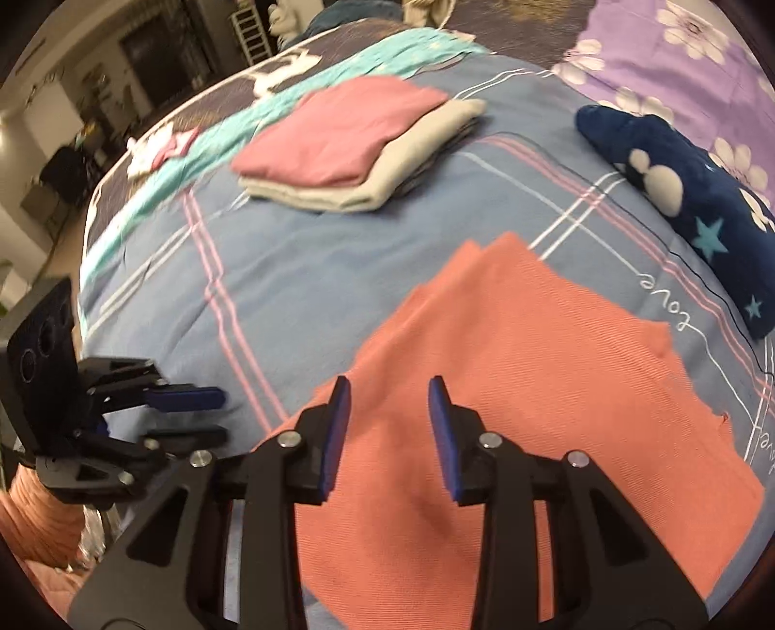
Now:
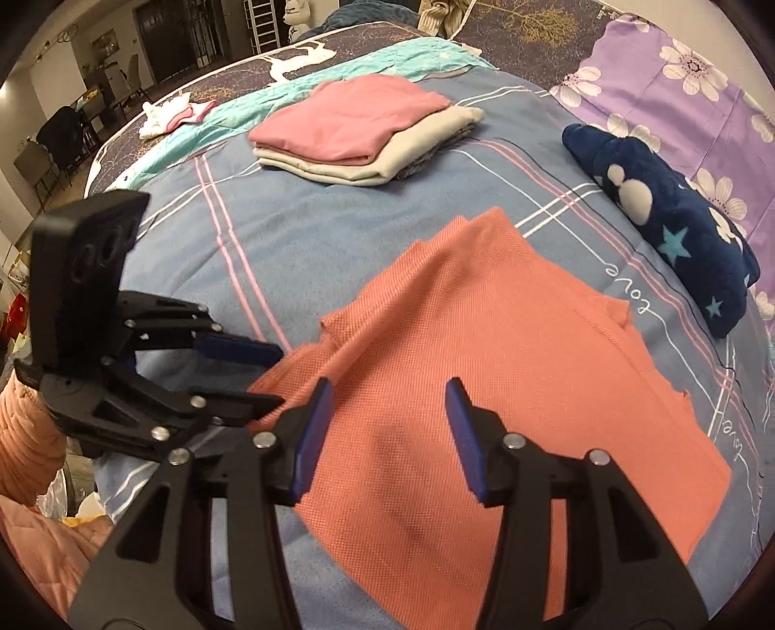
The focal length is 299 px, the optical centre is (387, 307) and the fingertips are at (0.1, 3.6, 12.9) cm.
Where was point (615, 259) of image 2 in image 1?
[650, 266]
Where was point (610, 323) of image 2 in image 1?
[644, 352]
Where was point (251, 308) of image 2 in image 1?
[244, 374]
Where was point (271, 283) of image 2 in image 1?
[262, 342]
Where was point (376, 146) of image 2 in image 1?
[366, 162]
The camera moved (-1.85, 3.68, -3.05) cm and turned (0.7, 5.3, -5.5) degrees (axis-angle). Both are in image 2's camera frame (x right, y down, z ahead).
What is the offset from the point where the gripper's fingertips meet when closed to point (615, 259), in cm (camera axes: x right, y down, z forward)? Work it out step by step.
Same point in image 1: (650, 266)
Lens distortion: too large to triangulate
Estimated depth ≈ 23.5 cm
Right of the camera ≈ 23.2 cm
Down from the camera ≈ -4.9 cm
From the fingertips = (right, down, depth) - fingertips = (23.2, -4.9, 23.5) - (0.1, 3.6, 12.9) = (23.1, -8.5, 10.6) cm
Between the fingers? no
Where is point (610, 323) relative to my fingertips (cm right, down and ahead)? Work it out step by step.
Same point in image 1: (644, 352)
Lens distortion: too large to triangulate
Estimated depth ≈ 19.7 cm
Right of the camera ≈ 18.5 cm
Down from the camera ≈ 1.4 cm
From the fingertips = (right, down, depth) - fingertips = (18.5, 1.4, 19.7) - (0.1, 3.6, 12.9) = (18.4, -2.2, 6.8) cm
Between the fingers? no
